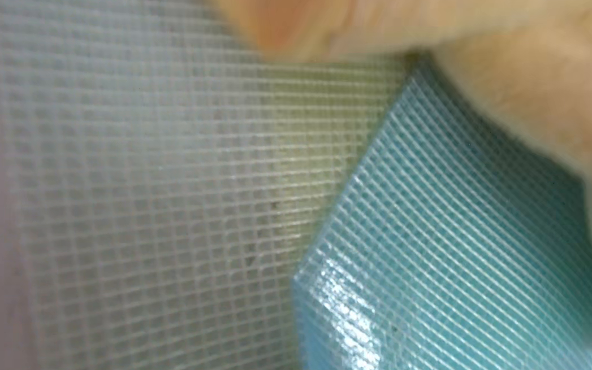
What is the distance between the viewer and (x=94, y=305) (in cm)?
7.7

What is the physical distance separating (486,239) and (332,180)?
46 mm

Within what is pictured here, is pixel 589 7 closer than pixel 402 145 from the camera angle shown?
Yes

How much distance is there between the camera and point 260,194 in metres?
0.09

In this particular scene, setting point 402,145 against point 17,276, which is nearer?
point 17,276

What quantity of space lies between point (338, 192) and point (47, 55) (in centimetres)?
6.1

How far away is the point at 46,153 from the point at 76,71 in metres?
0.01

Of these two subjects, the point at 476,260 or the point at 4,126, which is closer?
the point at 4,126

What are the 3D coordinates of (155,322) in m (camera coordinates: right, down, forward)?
(-0.028, 0.027, 0.080)

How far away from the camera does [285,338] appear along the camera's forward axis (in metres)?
0.09

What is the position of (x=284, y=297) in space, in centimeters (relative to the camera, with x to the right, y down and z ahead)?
(-0.2, 2.5, 8.9)

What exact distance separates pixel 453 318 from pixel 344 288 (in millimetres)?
34

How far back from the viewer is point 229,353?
8.5 cm

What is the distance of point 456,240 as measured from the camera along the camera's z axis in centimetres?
9.7

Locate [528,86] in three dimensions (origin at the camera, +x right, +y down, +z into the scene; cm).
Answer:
(4.6, -1.8, 7.3)

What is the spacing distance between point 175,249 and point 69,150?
0.99 inches

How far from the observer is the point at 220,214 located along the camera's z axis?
8.5 centimetres

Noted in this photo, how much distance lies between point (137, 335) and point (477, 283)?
8.5cm

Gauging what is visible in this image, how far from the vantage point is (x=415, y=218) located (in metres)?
0.10

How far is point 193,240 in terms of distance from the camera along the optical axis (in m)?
0.08

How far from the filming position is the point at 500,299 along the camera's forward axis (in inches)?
3.90
